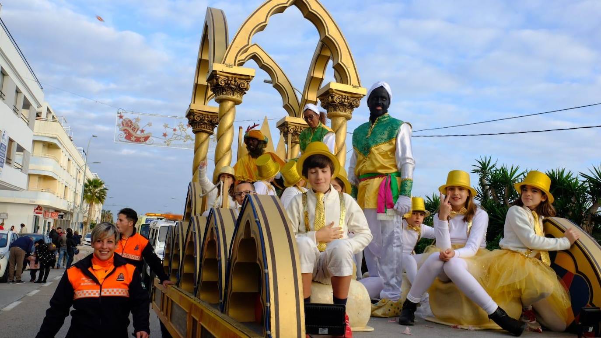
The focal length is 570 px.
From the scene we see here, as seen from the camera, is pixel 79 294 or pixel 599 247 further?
pixel 599 247

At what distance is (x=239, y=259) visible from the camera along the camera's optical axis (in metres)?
3.02

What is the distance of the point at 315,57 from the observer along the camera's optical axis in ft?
30.5

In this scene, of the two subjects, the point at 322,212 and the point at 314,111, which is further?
the point at 314,111

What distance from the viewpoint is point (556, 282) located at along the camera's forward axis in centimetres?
429

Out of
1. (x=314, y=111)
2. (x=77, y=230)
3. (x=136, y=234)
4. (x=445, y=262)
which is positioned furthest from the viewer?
(x=77, y=230)

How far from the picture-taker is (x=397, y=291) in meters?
5.13

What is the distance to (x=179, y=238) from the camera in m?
5.51

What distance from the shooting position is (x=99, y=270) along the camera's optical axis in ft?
11.7

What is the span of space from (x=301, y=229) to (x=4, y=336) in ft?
18.5

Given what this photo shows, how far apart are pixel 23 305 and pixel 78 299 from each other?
8.65 m

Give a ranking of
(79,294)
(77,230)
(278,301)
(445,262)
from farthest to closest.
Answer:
1. (77,230)
2. (445,262)
3. (79,294)
4. (278,301)

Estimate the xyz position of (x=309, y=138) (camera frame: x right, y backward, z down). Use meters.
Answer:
(0.11, -7.26, -0.38)

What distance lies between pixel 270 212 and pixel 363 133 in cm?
322

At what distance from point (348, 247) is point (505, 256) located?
6.15 ft

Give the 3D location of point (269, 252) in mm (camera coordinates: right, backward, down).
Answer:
(-137, -2535, 372)

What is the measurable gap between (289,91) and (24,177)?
2668 cm

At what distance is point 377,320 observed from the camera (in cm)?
449

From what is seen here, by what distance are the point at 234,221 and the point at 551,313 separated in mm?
2477

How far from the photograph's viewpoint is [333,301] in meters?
3.43

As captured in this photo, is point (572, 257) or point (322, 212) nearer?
point (322, 212)

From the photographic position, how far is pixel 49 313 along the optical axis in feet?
11.4

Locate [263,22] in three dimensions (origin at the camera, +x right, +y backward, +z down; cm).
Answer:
(-45, -697, -179)
